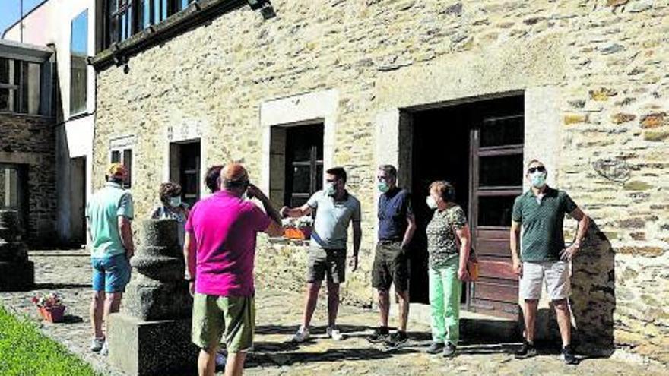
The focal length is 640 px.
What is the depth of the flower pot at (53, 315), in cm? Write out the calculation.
Opposite edges: (38, 309), (65, 308)
Physical span ≈ 29.4 cm
Span in the image = √((65 - 38)² + (309 - 308)²) = 27 px
Distance from the camera = focal length × physical span / span in the image = 640 × 29.4 / 27 = 696.9 cm
